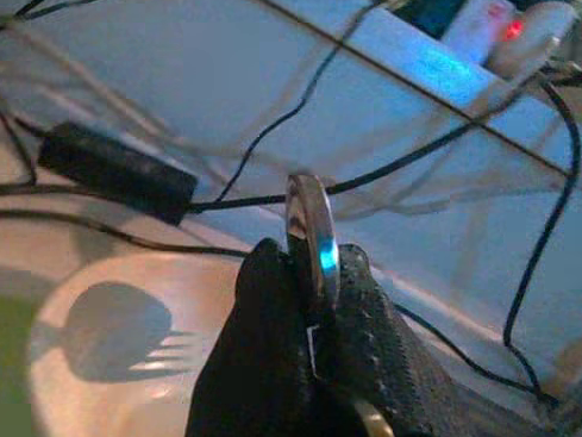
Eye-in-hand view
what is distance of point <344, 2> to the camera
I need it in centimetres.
roughly 37.5 centimetres

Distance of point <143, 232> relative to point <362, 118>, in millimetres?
roughly 203 millimetres

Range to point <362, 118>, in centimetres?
roughly 40.5 centimetres

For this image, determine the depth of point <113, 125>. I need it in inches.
roughly 16.8 inches

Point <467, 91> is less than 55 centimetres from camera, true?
yes

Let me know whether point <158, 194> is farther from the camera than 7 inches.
yes

